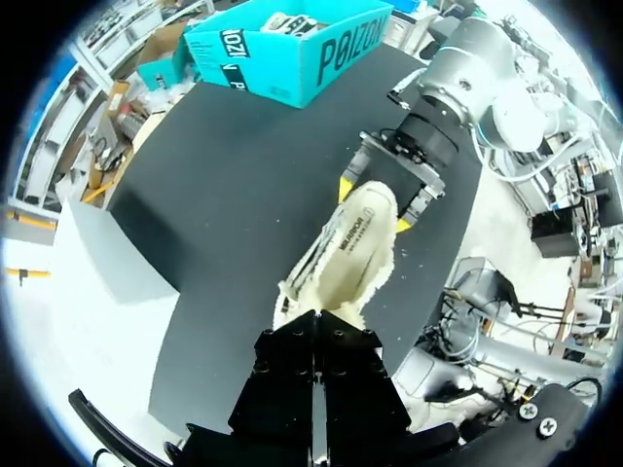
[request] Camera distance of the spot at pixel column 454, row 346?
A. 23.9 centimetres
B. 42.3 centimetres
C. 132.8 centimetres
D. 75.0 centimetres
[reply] D.
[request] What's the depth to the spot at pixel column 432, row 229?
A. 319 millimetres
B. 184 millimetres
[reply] A.
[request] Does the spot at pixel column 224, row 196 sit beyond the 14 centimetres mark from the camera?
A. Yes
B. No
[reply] A.
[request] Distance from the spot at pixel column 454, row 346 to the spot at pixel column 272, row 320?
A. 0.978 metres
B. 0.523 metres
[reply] A.
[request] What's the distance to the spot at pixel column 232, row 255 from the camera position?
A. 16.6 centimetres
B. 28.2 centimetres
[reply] B.
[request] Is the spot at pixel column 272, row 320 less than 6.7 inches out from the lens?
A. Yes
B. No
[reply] B.
